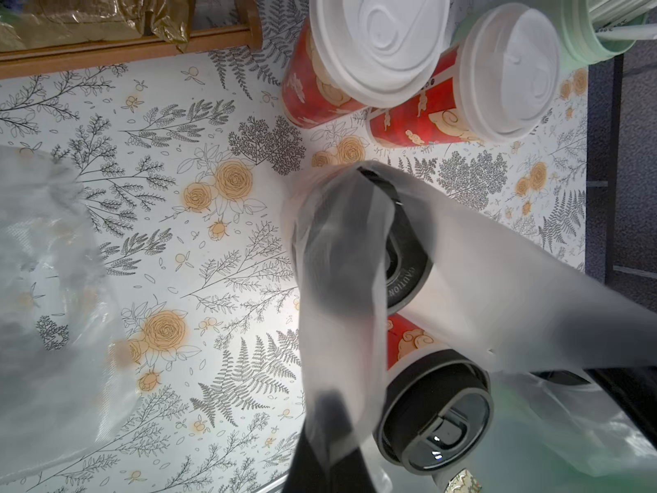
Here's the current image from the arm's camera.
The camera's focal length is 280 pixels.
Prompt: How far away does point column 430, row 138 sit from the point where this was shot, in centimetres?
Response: 27.1cm

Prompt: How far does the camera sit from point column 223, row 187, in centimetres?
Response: 30.0cm

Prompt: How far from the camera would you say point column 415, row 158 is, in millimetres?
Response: 389mm

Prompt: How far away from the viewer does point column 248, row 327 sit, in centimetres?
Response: 33.7cm

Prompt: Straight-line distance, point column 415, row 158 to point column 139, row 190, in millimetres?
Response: 337mm

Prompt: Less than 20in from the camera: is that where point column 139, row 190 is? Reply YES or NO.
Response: YES

